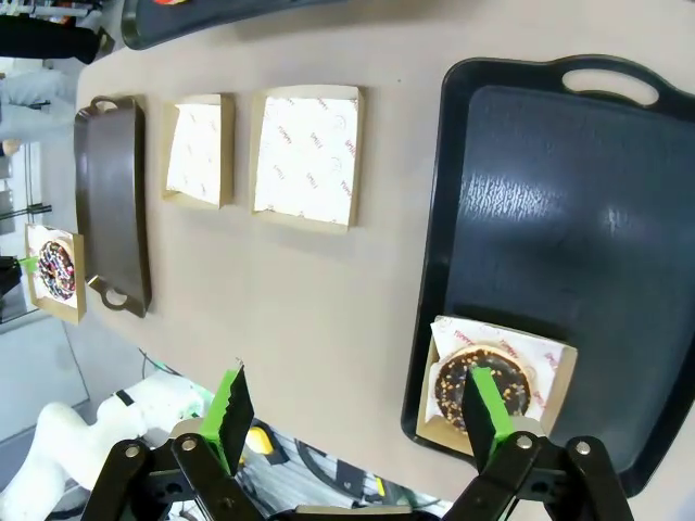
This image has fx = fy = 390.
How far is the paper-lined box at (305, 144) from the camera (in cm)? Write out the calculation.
Actual size ≈ 15.8 cm
Edges: (299, 227), (310, 86)
Apparent size = √((310 - 299)² + (227 - 86)²) = 141 px
Distance = focal length · actual size / apparent size = 390 · 15.8 / 141 = 43.7 cm
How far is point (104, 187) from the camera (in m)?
0.658
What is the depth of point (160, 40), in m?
0.336
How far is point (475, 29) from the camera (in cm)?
29.6
